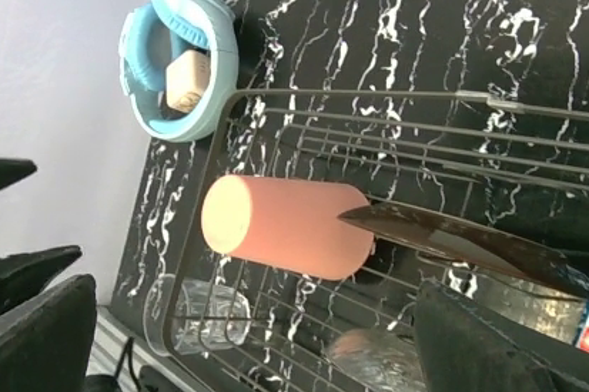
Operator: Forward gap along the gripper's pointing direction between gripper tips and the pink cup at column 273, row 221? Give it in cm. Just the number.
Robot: 18.1
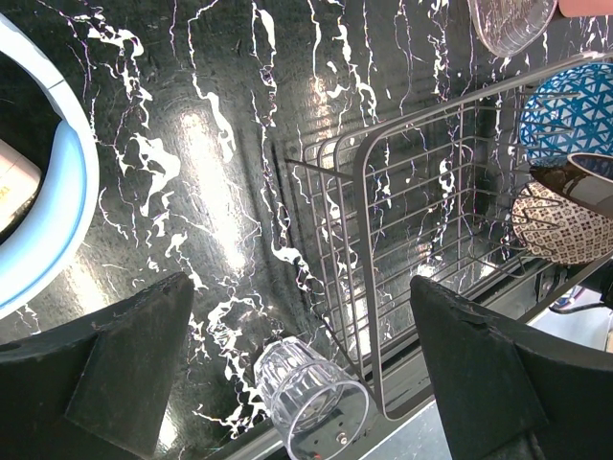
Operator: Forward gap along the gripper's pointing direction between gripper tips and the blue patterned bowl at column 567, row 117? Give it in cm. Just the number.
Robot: 30.5
